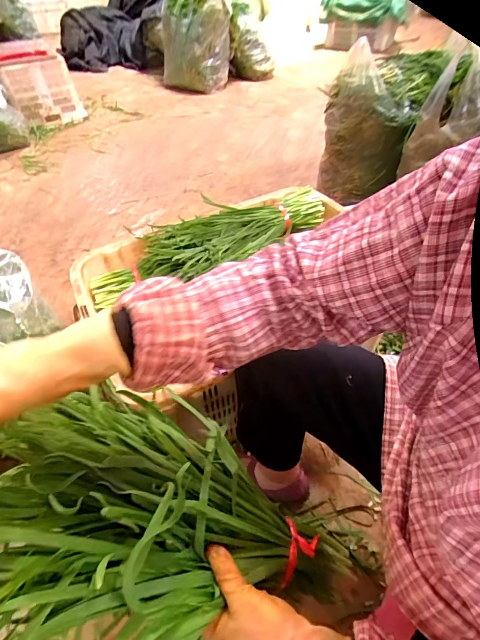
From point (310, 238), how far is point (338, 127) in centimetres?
110.8

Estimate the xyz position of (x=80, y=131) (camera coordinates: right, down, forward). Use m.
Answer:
(-0.937, -1.108, 2.173)

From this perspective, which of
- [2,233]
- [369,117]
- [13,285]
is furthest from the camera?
[2,233]

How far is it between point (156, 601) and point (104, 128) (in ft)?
7.81

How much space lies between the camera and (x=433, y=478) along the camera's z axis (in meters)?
0.33

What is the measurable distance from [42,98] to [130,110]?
501 mm

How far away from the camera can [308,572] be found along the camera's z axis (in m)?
0.46

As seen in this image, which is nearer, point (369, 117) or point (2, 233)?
point (369, 117)

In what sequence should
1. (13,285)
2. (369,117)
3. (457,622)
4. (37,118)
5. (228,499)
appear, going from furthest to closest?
1. (37,118)
2. (369,117)
3. (13,285)
4. (228,499)
5. (457,622)

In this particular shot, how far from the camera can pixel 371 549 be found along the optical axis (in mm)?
737

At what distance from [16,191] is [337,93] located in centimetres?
148.8

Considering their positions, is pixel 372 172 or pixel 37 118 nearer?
pixel 372 172

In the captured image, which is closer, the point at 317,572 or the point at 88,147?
the point at 317,572

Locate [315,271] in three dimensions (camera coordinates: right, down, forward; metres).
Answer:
(0.065, -0.041, 0.318)

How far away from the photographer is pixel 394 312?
30.6cm

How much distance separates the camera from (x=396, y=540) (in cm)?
36.7

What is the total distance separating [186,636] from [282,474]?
1.394 feet

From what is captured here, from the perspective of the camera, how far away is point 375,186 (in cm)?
134.8

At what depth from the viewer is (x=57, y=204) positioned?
66.59 inches

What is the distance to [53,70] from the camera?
7.137 feet

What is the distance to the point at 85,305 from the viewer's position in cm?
75.7

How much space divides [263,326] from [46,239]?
142.4cm

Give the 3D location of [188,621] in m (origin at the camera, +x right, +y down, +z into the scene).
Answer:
(-0.047, 0.277, 0.339)
